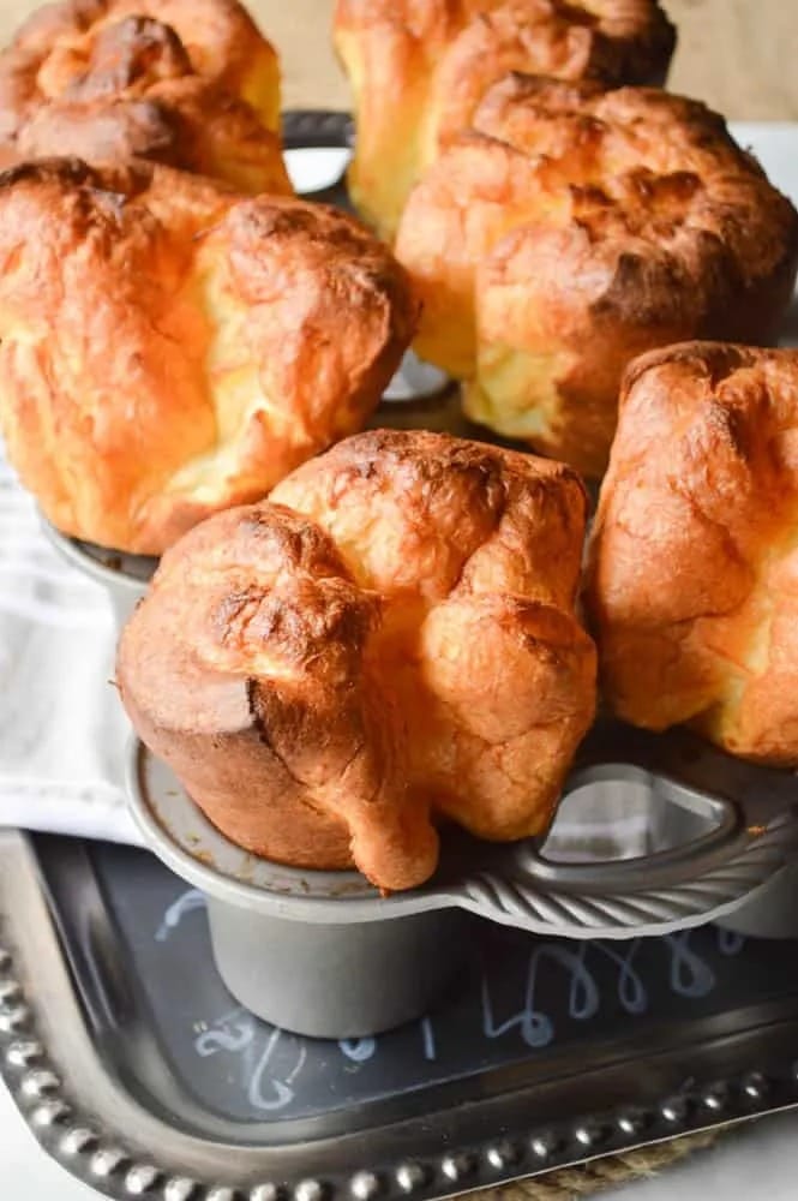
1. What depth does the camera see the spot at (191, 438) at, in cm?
54.1
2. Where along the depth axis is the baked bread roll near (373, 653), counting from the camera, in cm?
46.1
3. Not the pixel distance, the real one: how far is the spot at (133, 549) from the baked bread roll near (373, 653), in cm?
10.8
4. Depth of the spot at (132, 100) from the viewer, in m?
0.604
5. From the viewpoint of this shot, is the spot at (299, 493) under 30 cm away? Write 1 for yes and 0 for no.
0
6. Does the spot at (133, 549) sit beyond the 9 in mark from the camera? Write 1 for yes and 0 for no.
1
